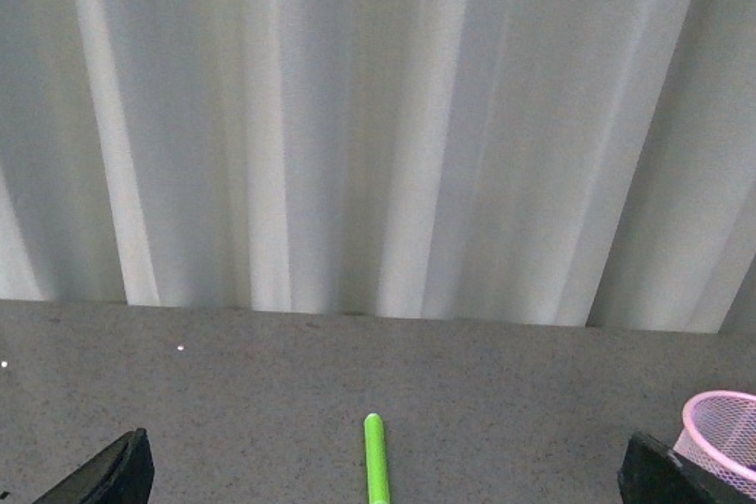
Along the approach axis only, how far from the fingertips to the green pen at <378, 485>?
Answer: approx. 24.5 centimeters
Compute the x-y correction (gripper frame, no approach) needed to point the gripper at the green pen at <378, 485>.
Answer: 3.0 centimeters right, 25.0 centimeters down
